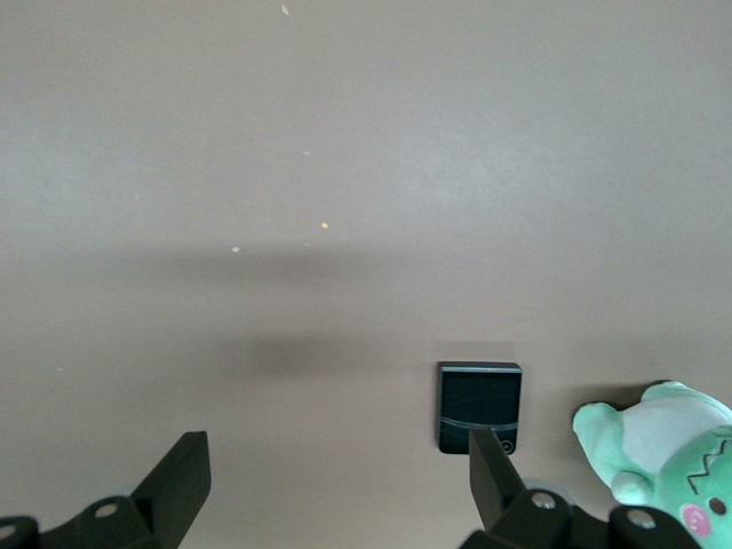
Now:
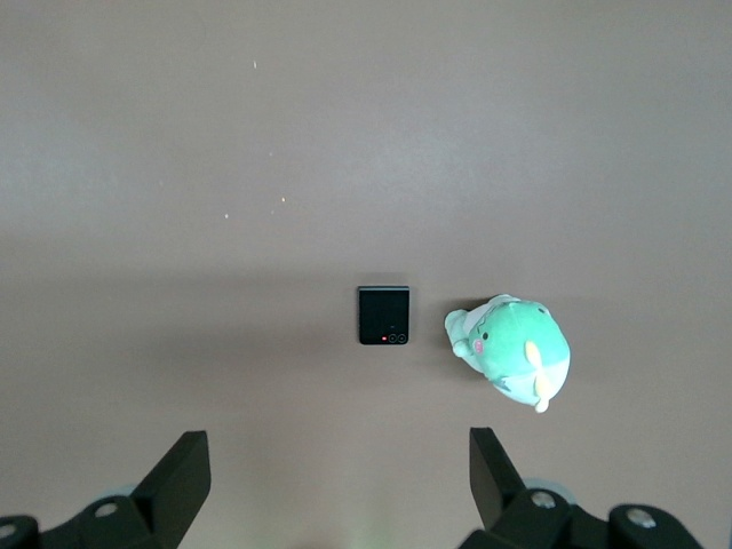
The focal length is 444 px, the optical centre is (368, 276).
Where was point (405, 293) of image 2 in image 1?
[515, 377]
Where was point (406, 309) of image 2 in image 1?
[516, 401]
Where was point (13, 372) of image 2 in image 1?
out of view
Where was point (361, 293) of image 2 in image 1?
[446, 375]
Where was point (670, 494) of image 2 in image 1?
out of view
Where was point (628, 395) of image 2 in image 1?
out of view
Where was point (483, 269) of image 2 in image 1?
[639, 339]
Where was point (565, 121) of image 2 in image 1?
out of view
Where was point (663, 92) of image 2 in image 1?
out of view
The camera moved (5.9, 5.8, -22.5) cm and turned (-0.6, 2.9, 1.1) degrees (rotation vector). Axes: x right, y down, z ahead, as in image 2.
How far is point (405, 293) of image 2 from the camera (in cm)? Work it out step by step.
In image 1: (515, 377)
Lens distortion: small
Corrected for the turn = (515, 377) rotated by (0.6, -2.9, -1.1) degrees = (492, 368)
Parallax in x = 492 - 405 = 87 px
Pixels from centre = 492 - 368 = 124 px
Depth = (focal length · move right - pixels from centre · move ahead) / parallax = (444 · 5.9 - 124 · (-22.5)) / 87 = (2619.6 - (-2790)) / 87 = 5409.6 / 87 = 62.2 cm
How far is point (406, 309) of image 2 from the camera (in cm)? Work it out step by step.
In image 1: (516, 401)
Lens distortion: small
Corrected for the turn = (516, 401) rotated by (0.6, -2.9, -1.1) degrees = (493, 392)
Parallax in x = 493 - 406 = 87 px
Pixels from centre = 493 - 368 = 125 px
Depth = (focal length · move right - pixels from centre · move ahead) / parallax = (444 · 5.9 - 125 · (-22.5)) / 87 = (2619.6 - (-2812.5)) / 87 = 5432.1 / 87 = 62.4 cm
